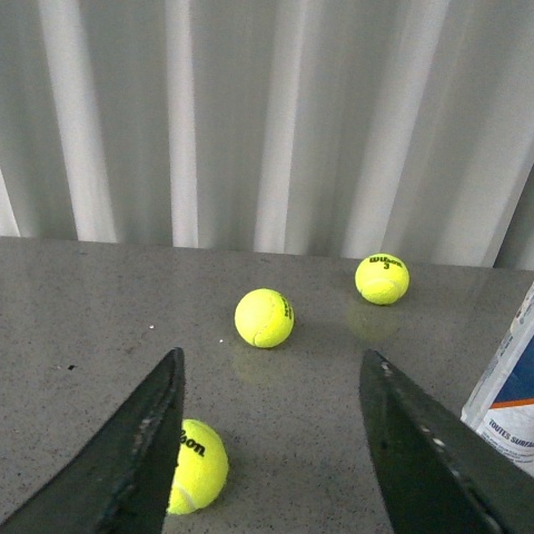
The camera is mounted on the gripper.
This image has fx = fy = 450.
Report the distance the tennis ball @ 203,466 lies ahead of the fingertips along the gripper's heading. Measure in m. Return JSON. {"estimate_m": 0.131}
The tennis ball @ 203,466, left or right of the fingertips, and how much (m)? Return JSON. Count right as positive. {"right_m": -0.026}
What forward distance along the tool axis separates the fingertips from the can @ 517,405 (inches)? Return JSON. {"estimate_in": 6.2}
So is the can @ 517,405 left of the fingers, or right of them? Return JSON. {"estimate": "right"}
